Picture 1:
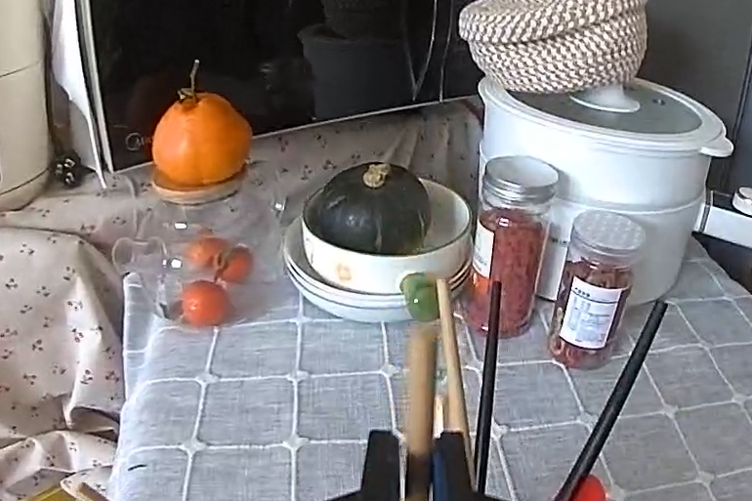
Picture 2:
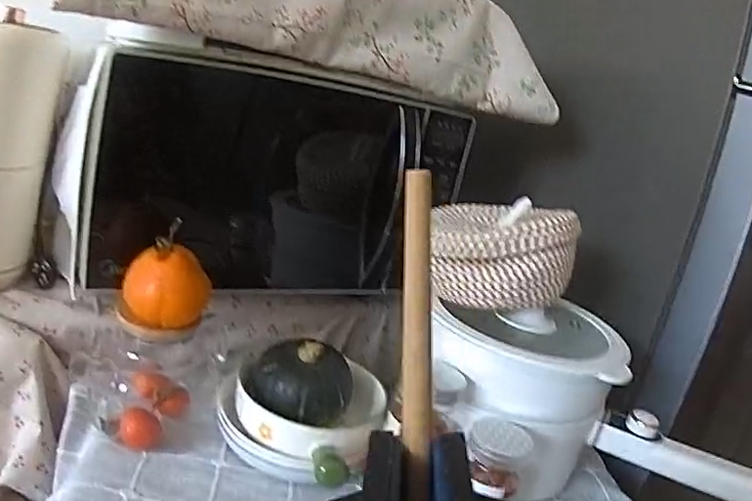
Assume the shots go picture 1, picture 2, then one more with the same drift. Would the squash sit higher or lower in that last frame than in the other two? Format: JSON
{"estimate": "lower"}
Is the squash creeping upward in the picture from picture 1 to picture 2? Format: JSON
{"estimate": "no"}
